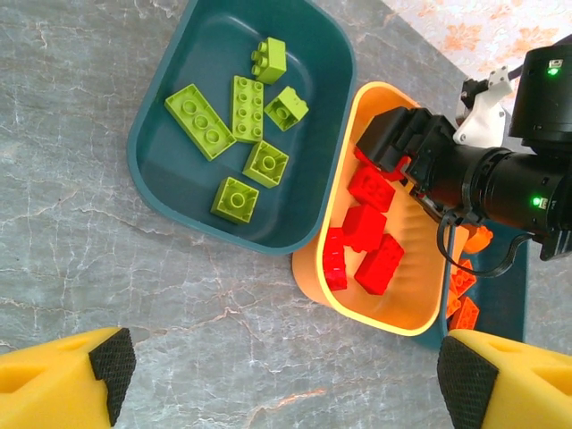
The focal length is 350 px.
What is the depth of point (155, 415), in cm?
27.4
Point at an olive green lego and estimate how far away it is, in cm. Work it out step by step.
Position in the image: (189, 107)
Edges: (177, 92), (223, 151)
Apparent span = sqrt((223 - 177)**2 + (151 - 92)**2) = 75 px
Physical span ~ 6.4 cm
Distance = focal length * physical span / apparent span = 350 * 6.4 / 75 = 29.9 cm
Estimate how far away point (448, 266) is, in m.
0.366
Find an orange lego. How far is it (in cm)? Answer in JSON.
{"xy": [466, 317], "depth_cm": 45.3}
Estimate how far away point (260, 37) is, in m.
0.370
